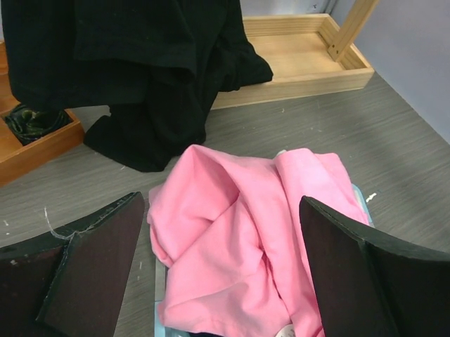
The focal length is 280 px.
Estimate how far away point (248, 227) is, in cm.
28.0
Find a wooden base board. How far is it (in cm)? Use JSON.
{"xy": [292, 42], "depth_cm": 72.8}
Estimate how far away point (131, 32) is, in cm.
24.9
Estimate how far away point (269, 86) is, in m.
0.562
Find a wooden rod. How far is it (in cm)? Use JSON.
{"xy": [361, 10], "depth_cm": 60.0}
